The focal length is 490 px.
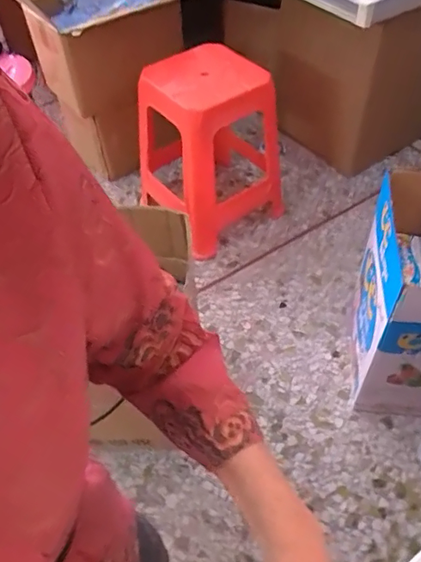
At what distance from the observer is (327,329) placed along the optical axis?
4.342 ft

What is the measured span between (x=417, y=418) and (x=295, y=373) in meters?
0.304

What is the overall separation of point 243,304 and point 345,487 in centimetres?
54.1

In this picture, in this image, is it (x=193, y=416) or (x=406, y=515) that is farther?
(x=406, y=515)

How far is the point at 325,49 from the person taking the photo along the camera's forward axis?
1.597m

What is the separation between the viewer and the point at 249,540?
39.79 inches

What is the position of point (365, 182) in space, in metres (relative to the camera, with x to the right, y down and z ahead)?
(0.543, -0.346, 1.701)

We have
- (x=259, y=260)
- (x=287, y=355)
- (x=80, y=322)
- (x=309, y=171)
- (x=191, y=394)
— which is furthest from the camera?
(x=309, y=171)

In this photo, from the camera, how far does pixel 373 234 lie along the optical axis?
3.401 feet

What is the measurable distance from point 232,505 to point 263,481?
0.767 m

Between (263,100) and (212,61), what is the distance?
182 mm

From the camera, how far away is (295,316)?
1.364 m

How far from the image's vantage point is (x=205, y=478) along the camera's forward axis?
1.097m

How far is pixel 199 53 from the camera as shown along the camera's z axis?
1.299 meters

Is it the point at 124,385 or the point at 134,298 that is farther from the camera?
the point at 124,385

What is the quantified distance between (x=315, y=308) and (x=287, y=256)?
0.203 metres

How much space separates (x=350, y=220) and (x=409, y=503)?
2.846 feet

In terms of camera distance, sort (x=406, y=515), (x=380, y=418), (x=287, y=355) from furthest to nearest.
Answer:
(x=287, y=355) → (x=380, y=418) → (x=406, y=515)

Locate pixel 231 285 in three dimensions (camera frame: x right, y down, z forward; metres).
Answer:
(0.063, 0.012, 1.451)

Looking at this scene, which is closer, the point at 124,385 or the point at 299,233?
the point at 124,385

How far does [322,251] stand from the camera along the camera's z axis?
5.105 feet

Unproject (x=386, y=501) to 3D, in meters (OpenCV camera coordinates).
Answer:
(0.377, 0.471, 1.053)

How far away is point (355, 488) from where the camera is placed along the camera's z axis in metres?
1.075
